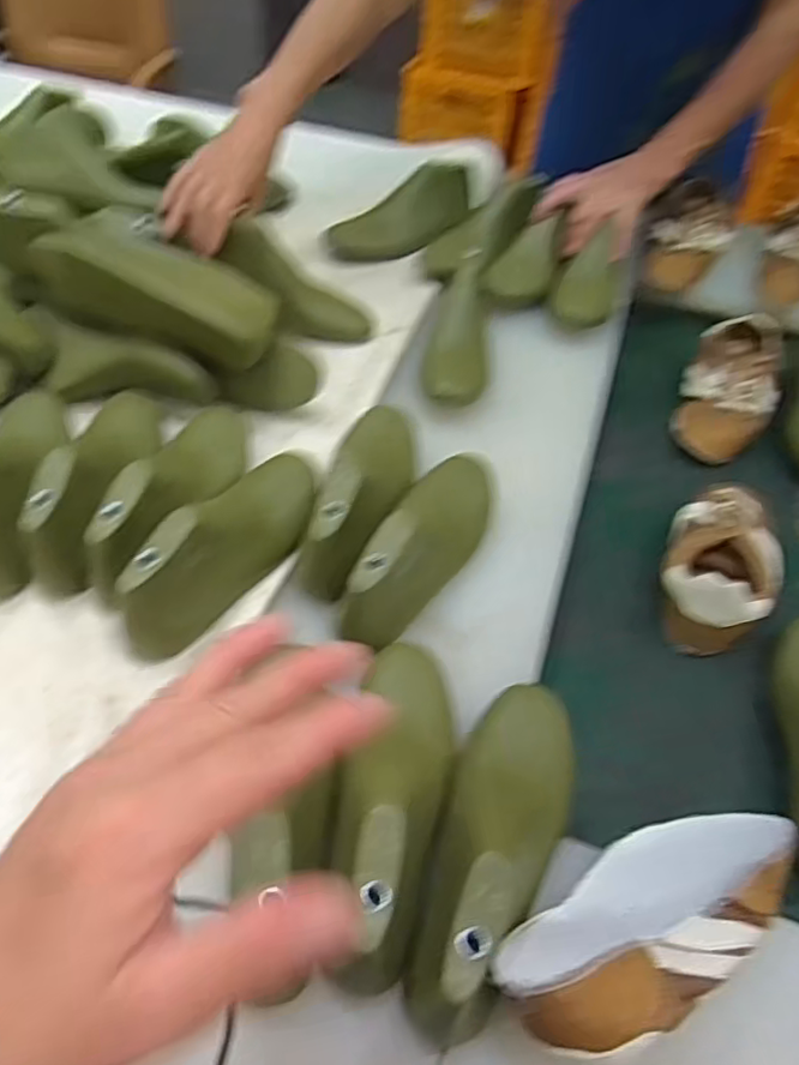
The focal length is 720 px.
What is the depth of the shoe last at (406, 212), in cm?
98.8
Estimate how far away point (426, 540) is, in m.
0.59
